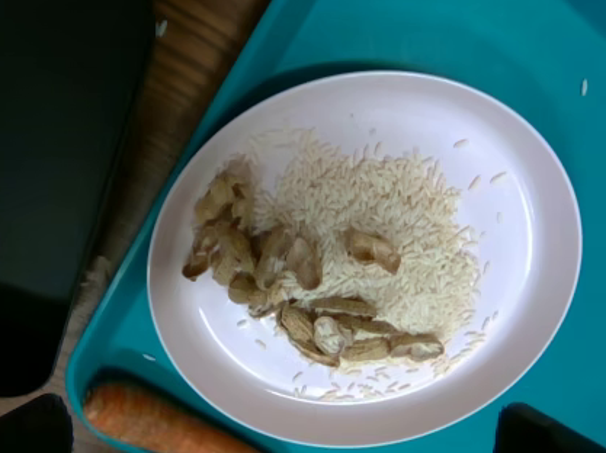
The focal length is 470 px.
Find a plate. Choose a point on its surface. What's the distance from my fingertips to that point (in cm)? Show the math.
Where the fingertips would meet: pixel (279, 421), depth: about 9.5 cm
Plate: pixel (417, 113), depth: about 18.4 cm
Ahead = object depth - fingertip depth = 18.4 - 9.5 = 8.9 cm
Right of the fingertips: about 5.3 cm
Down from the fingertips: about -8.9 cm
Total distance = sqrt(ahead^2 + right^2 + down^2) = sqrt(8.9^2 + 5.3^2 + (-8.9)^2) = 13.7 cm
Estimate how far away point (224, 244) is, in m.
0.202
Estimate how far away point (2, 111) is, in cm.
18.9
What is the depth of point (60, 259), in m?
0.218
